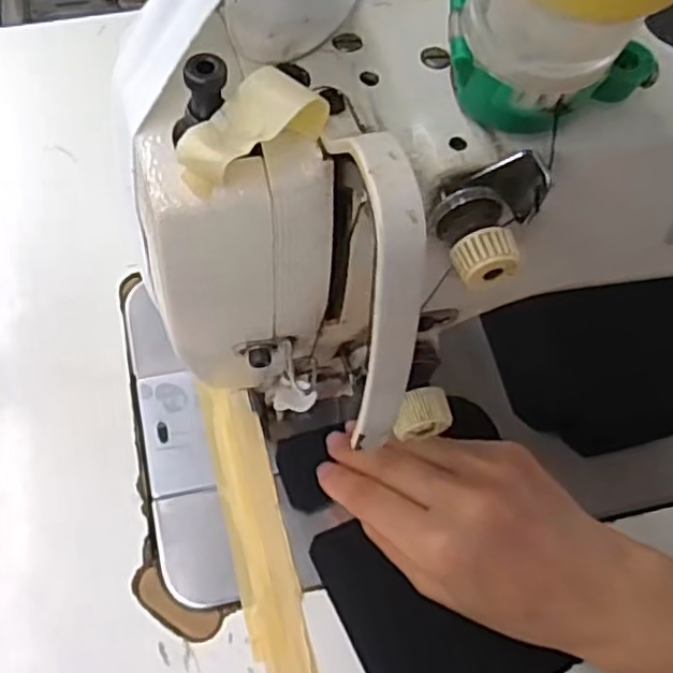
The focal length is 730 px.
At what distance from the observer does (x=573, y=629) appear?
0.985 feet

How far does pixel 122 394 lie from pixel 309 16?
24.2 cm

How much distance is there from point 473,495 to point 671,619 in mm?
89

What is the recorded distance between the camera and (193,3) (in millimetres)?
159

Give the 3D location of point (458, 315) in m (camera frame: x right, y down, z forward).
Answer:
(0.038, -0.008, 0.239)

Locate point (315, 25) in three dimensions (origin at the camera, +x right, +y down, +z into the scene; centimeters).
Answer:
(-0.6, -7.8, 17.9)

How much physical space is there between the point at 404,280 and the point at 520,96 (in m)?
0.053

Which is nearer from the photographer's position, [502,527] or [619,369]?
[502,527]

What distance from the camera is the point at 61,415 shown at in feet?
1.179

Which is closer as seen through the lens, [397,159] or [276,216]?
[397,159]

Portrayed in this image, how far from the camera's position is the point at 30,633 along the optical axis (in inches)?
12.35

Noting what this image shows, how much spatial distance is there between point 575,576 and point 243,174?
0.216 metres

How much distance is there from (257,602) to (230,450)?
0.070 metres

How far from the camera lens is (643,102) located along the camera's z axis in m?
0.189

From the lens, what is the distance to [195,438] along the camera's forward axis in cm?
36.0

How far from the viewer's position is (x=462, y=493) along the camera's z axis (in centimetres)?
29.8

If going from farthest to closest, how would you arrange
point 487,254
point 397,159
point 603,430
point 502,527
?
1. point 603,430
2. point 502,527
3. point 487,254
4. point 397,159

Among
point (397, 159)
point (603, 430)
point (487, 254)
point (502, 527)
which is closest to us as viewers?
point (397, 159)

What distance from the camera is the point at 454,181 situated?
177 millimetres

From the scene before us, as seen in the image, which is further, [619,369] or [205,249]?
[619,369]

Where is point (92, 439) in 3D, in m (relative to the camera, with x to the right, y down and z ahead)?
(-0.122, 0.051, 0.355)

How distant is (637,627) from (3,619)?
260 mm

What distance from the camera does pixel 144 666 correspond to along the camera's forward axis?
0.312 m
